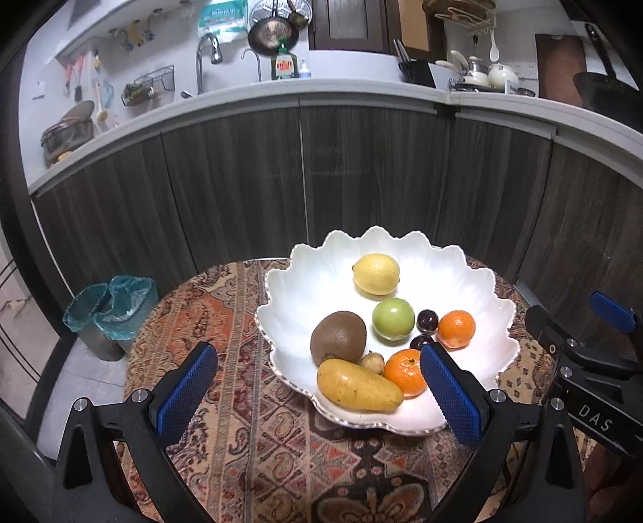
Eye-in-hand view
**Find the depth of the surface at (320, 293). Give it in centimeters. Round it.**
32 cm

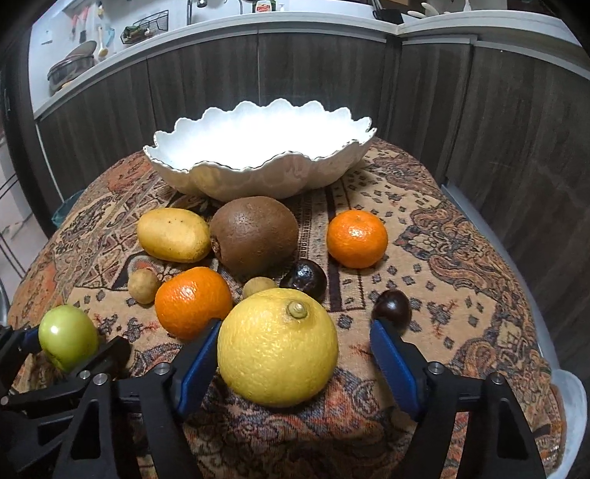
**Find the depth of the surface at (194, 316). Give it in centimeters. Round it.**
11 cm

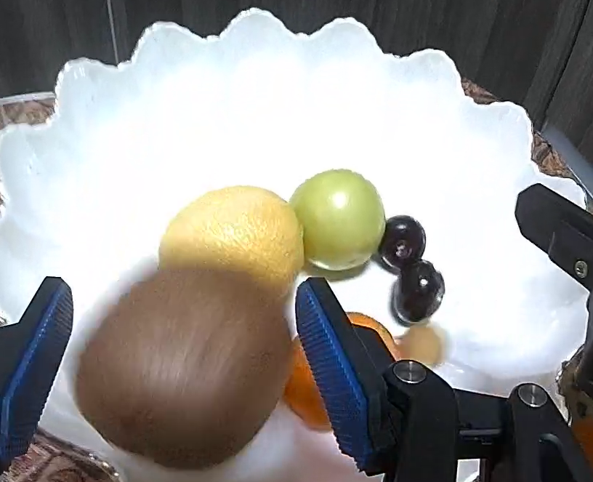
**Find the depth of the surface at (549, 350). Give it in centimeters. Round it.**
17 cm

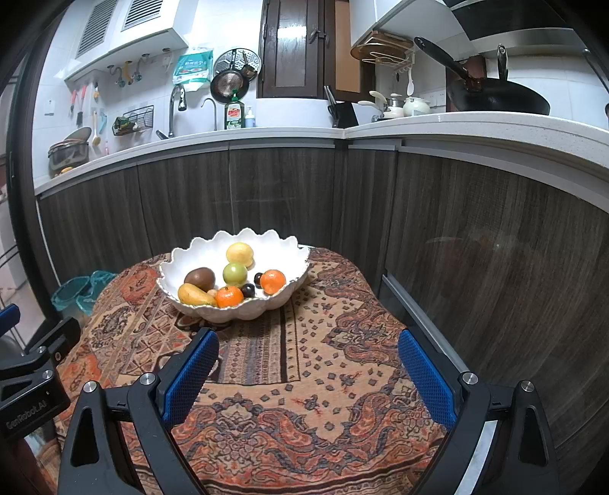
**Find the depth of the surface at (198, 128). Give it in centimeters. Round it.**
109 cm

